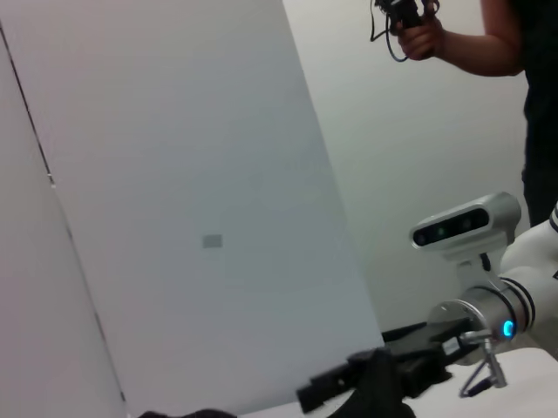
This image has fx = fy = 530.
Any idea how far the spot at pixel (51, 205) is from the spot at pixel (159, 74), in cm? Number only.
25.1
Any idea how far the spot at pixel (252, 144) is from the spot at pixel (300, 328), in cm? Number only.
28.8
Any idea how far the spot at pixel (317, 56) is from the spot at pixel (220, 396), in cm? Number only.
144.6
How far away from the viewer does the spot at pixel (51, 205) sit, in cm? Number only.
78.6
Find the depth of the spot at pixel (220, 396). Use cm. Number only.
81.7
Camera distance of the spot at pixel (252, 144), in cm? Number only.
79.5
